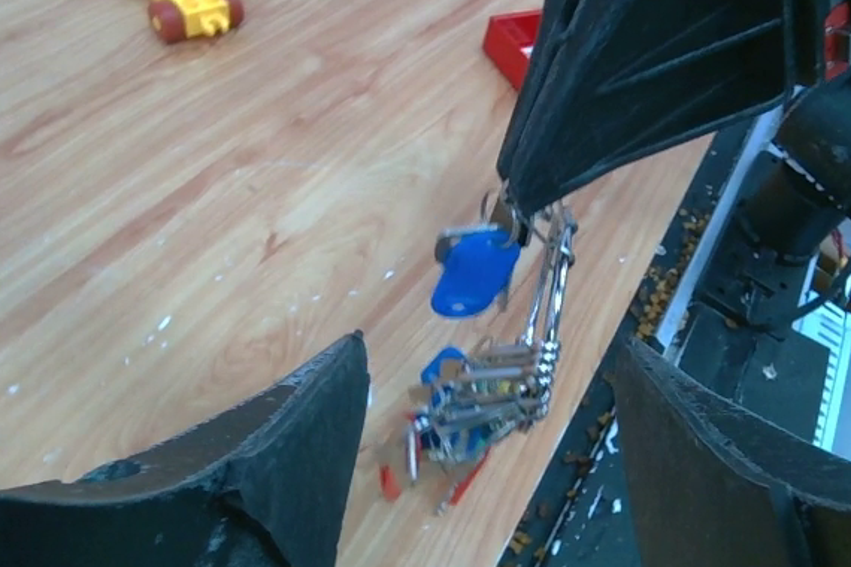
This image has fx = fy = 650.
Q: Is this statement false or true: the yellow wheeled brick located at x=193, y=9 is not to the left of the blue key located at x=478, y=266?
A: false
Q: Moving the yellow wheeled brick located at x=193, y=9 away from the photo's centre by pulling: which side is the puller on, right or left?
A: left
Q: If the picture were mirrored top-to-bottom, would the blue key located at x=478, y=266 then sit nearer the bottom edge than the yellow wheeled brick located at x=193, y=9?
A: no
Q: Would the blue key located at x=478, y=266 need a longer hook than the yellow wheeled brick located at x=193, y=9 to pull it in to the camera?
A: no
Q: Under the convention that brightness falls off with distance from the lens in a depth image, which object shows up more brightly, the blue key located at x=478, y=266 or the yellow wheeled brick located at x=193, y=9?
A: the blue key
